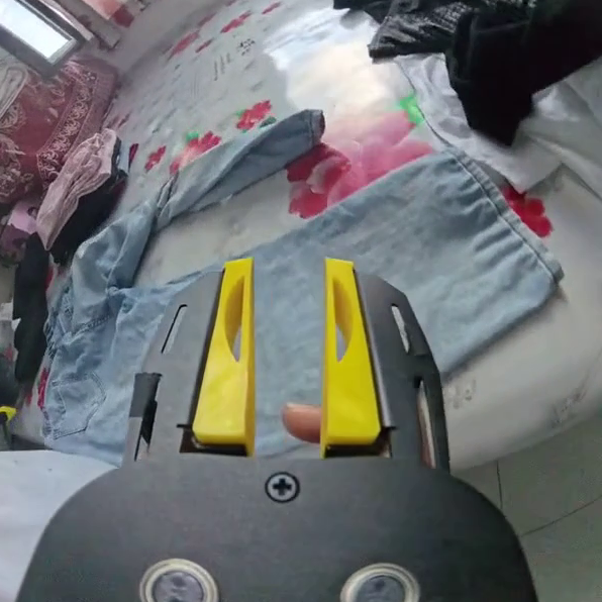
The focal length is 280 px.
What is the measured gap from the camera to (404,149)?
1.217 feet

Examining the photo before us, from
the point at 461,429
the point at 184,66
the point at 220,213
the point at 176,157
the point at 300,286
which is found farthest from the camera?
the point at 184,66

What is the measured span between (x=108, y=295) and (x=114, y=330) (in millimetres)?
78

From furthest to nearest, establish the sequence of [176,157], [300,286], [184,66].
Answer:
[184,66]
[176,157]
[300,286]

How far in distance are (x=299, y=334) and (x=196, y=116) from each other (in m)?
0.73

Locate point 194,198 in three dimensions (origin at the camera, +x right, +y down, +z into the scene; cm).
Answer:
(-20.5, -19.7, 50.0)

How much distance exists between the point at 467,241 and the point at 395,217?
9.6 centimetres

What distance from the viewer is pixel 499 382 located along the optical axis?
0.849 feet

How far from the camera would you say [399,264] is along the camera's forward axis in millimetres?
336

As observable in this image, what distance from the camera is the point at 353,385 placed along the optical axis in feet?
0.24

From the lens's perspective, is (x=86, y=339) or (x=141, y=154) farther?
(x=141, y=154)

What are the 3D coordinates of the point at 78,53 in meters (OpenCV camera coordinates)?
(-1.467, -1.646, 1.033)

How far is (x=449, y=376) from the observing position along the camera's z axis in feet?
0.93

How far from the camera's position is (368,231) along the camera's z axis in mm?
364

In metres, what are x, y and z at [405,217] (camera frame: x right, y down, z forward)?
(0.136, -0.103, 0.342)

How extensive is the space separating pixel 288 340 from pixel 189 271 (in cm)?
25.3

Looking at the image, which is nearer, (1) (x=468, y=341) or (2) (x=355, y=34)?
(1) (x=468, y=341)

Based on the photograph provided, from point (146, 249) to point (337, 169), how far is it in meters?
0.46

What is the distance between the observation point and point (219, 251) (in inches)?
18.64

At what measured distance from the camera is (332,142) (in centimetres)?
43.2

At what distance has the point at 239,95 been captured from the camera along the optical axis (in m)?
0.62

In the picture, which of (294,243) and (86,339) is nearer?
(294,243)

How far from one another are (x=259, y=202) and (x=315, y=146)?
140 millimetres
